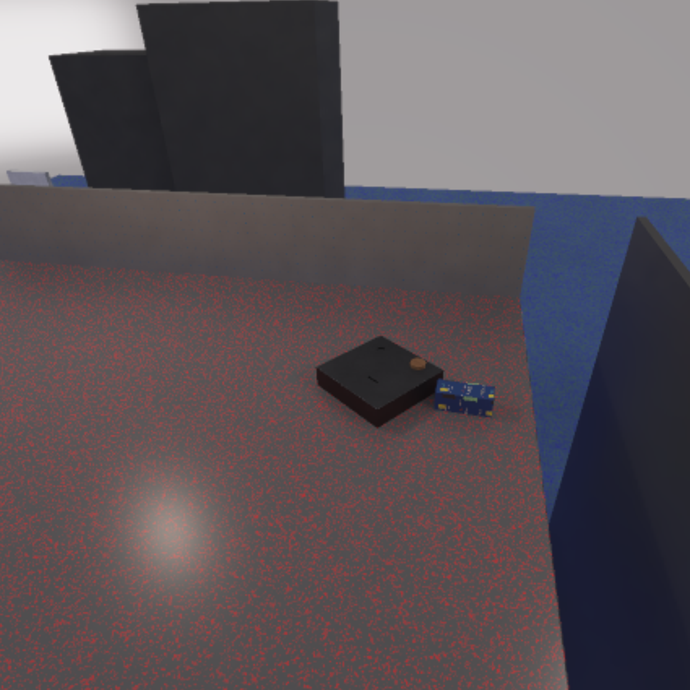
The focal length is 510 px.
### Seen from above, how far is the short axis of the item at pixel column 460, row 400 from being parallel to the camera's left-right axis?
73 deg

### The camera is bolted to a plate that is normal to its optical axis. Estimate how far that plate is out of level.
58 deg

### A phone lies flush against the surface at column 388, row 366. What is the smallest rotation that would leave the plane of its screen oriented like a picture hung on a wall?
90 deg

